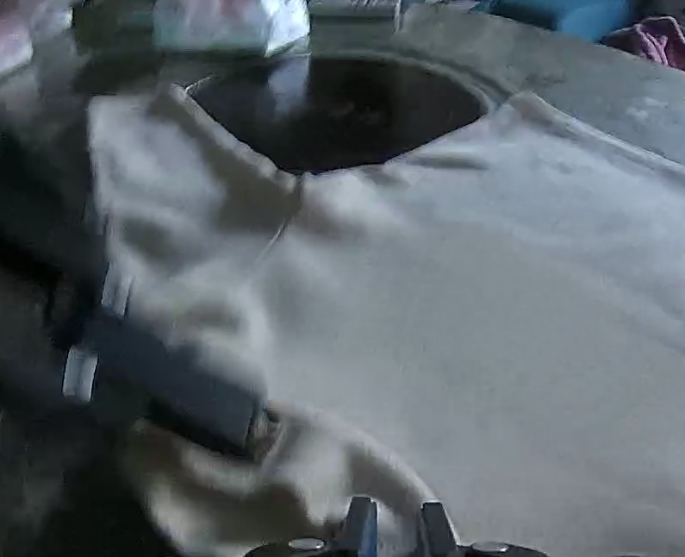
[request] From the camera's point of view, is the cream shirt near (531,318) more than 20 in away?
[reply] no
[request] The surface at (516,510) is less than 10 in from camera, true?
[reply] yes
[request] What's the depth of the dark round plate near (341,111) in this frame? Roughly is fine.
[reply] around 18 in
[request] how far is the cream shirt near (531,318) from the dark round plate near (341,111) in real life
Roughly is fine.
[reply] around 10 in
[request] Looking at this photo, what's the depth of the surface at (421,427)? Roughly is fine.
[reply] around 8 in
[request] What's the straight distance from the surface at (632,169) over to the surface at (117,217)? Roughly is fine.
[reply] around 12 in
[request] Does the surface at (221,316) lie farther from the camera than the surface at (660,163)?
[reply] no
